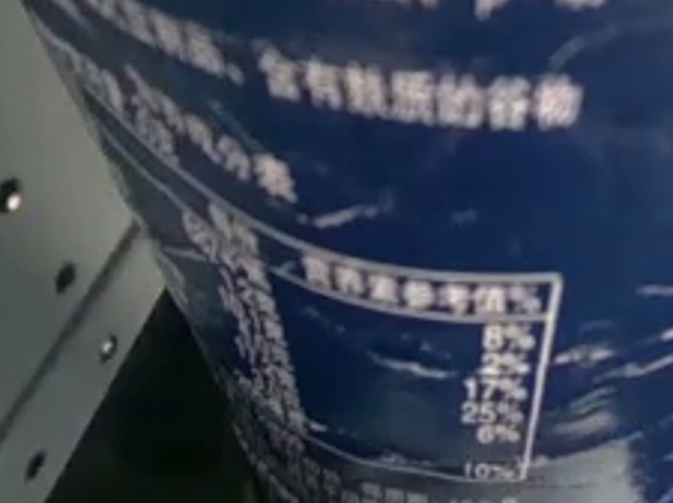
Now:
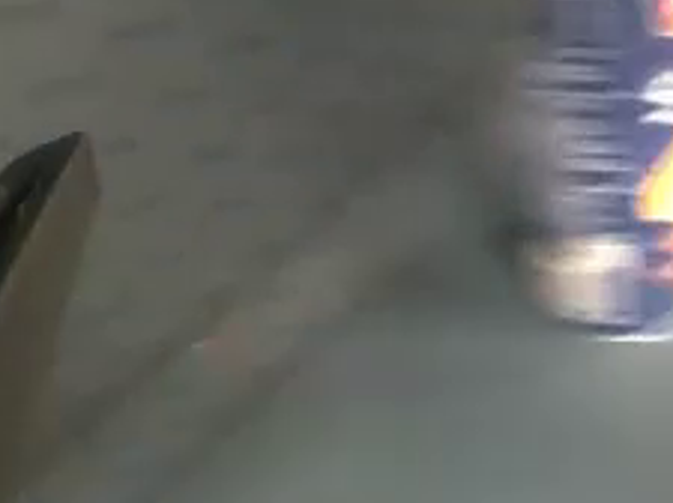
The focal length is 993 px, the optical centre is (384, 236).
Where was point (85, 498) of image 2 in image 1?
out of view
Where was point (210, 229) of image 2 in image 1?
out of view
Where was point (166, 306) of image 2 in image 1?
out of view
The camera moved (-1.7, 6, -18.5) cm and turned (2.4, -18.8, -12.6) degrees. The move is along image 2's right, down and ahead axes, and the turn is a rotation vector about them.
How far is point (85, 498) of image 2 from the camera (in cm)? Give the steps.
Same point in image 1: out of view, so can't triangulate
Depth ~ 31.9 cm
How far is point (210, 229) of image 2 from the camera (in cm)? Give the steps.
Same point in image 1: out of view, so can't triangulate
Depth ~ 30.6 cm
